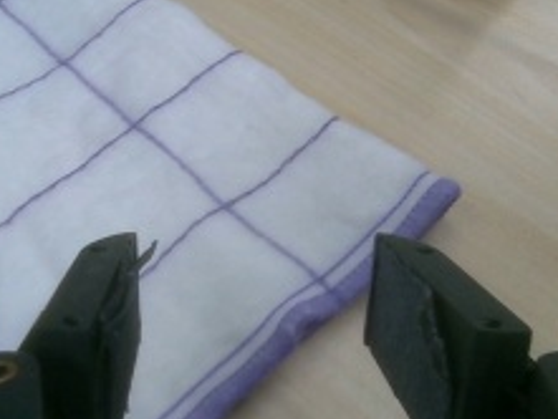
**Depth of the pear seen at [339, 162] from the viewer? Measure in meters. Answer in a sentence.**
I can't answer that: there isn't a pear in the photo.

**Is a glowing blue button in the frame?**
no

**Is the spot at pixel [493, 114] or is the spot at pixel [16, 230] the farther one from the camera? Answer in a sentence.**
Of the spot at pixel [493, 114] and the spot at pixel [16, 230], the more remote from the camera is the spot at pixel [493, 114].

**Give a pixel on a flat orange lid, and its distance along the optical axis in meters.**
I can't tell, because I don't see any flat orange lid.

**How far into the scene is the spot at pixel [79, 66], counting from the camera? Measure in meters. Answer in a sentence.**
The photo places the spot at pixel [79, 66] at a depth of 0.209 m.

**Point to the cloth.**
[87, 147]

